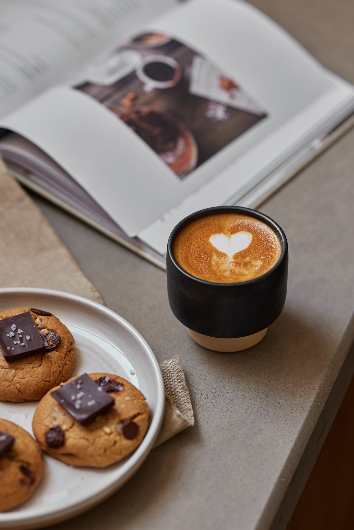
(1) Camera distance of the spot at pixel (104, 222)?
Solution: 65.7 centimeters
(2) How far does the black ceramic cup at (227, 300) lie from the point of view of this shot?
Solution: 47.8 centimeters
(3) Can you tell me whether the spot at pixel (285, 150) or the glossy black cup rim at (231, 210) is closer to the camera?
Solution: the glossy black cup rim at (231, 210)
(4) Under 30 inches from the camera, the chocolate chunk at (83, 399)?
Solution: yes
